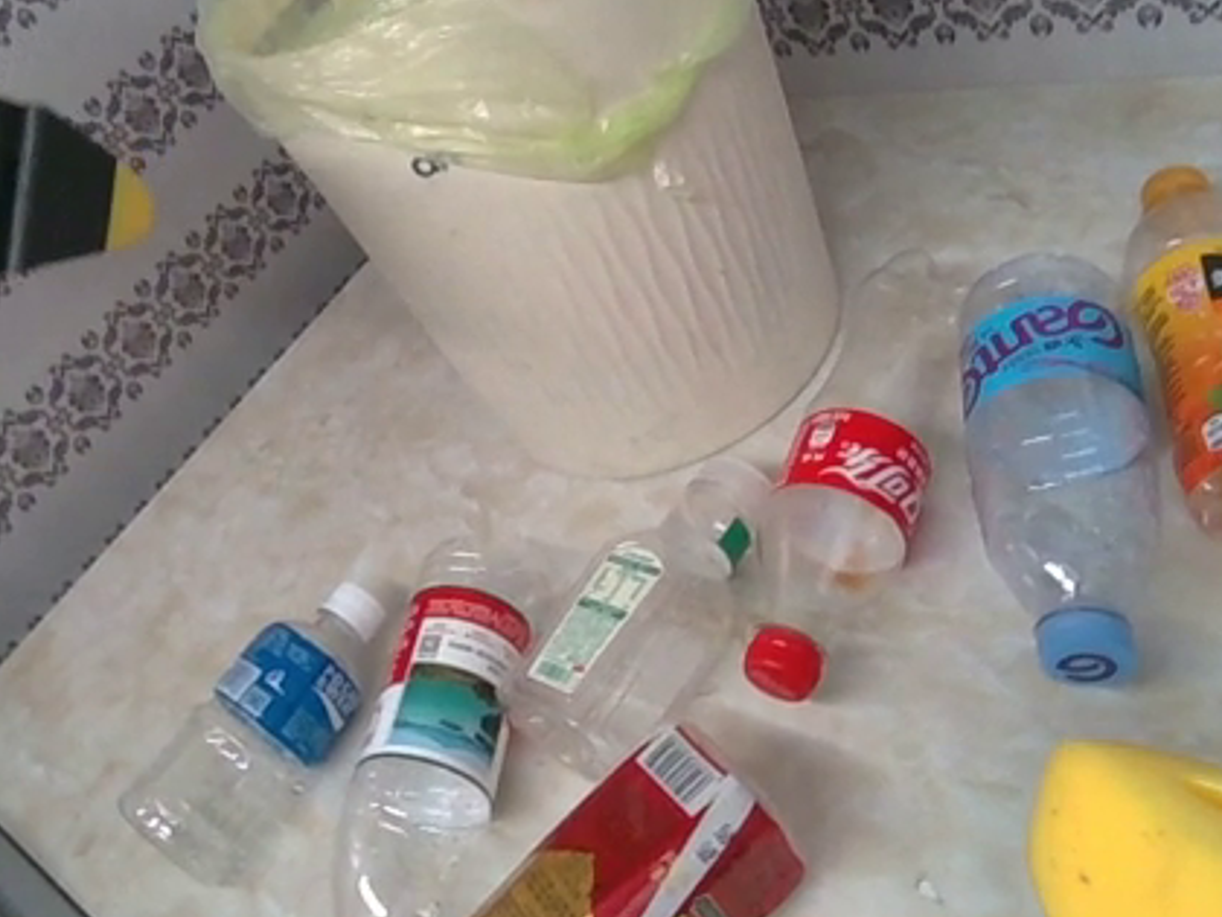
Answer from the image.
### Which would you need a smaller bag to carry, the bin at (493, 27) or the red cap at (784, 662)?
the red cap

### In the sentence 'the red cap at (784, 662) is ___ than the bin at (493, 27)', which word makes the sentence true, smaller or bigger?
smaller

